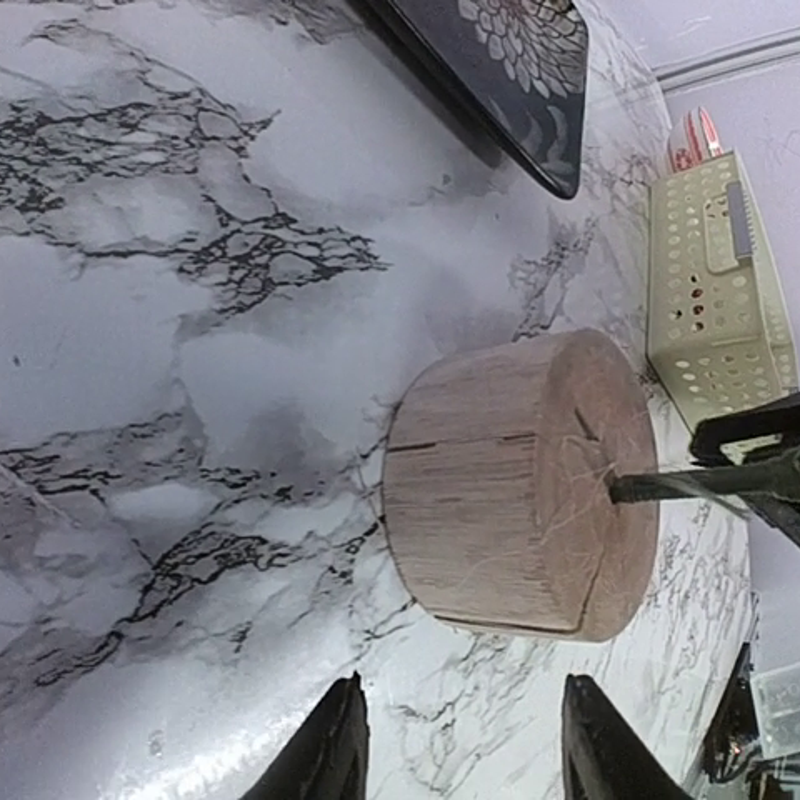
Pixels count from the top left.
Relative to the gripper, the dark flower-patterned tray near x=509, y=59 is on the right.
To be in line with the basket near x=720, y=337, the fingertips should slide 6.3 inches right.
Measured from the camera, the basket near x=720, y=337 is 12.6 inches away.
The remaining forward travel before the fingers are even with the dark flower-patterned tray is 9.0 inches.
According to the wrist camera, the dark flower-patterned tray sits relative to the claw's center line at 5.7 inches up.
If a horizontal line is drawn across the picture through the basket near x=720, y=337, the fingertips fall below it.
